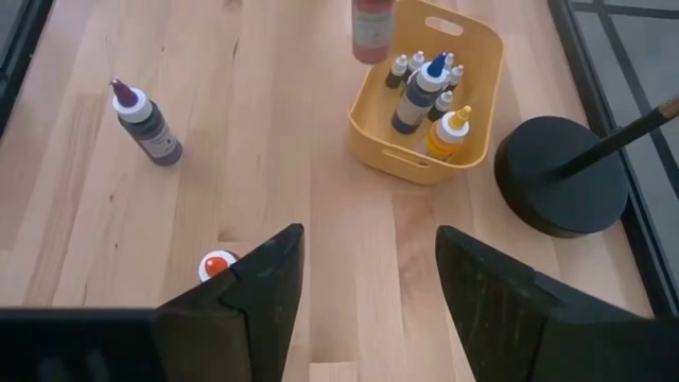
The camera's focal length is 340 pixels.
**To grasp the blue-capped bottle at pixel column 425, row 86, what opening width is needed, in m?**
Approximately 0.033 meters.

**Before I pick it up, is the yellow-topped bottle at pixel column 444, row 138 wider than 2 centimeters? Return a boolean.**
True

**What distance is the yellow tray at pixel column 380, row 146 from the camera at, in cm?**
Approximately 33.9 centimeters.

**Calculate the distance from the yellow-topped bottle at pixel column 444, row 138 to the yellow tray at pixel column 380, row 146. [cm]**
Approximately 6.1 centimeters.

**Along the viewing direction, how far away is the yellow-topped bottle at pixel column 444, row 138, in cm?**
Approximately 32.7 centimeters.

